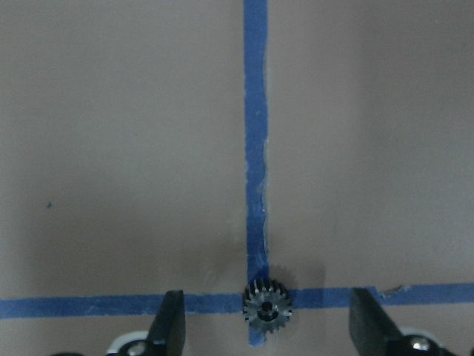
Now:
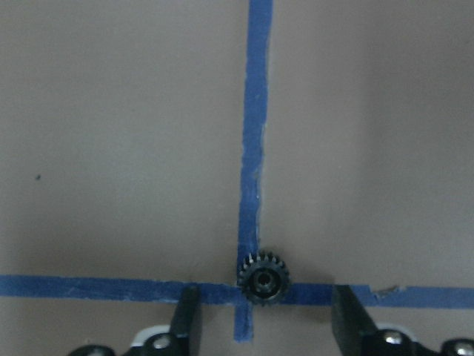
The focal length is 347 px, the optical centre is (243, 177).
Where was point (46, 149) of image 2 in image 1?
[54, 178]
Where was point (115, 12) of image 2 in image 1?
[110, 38]
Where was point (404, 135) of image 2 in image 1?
[404, 142]
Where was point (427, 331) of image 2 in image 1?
[433, 325]
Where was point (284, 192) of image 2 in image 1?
[289, 204]
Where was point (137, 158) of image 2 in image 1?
[143, 181]
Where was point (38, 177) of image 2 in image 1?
[49, 205]
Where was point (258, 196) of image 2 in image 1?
[263, 209]
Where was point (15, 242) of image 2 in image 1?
[32, 267]
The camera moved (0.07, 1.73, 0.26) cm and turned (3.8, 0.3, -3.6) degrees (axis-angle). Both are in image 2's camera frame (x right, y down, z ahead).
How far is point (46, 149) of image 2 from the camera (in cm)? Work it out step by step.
In image 1: (54, 178)
Lens distortion: small
With the camera's turn undone = (54, 178) rotated by (-3.8, -0.3, 3.6) degrees = (51, 189)
Shift in y = 189 − 149 = 40 px
Pixels from centre = 189 − 177 = 12 px
Depth = (focal length × move down − pixels from centre × move ahead) ÷ shift = (347 × 1.73 − 12 × 0.26) ÷ 40 = (600.31 − 3.12) ÷ 40 = 597.19 ÷ 40 = 14.9 cm
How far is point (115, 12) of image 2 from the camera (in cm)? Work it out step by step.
In image 1: (110, 38)
Lens distortion: small
With the camera's turn undone = (110, 38) rotated by (-3.8, -0.3, 3.6) degrees = (119, 56)
Shift in y = 56 − 12 = 44 px
Pixels from centre = 56 − 177 = -121 px
Depth = (focal length × move down − pixels from centre × move ahead) ÷ shift = (347 × 1.73 − (-121) × 0.26) ÷ 44 = (600.31 − (-31.46)) ÷ 44 = 631.77 ÷ 44 = 14.4 cm
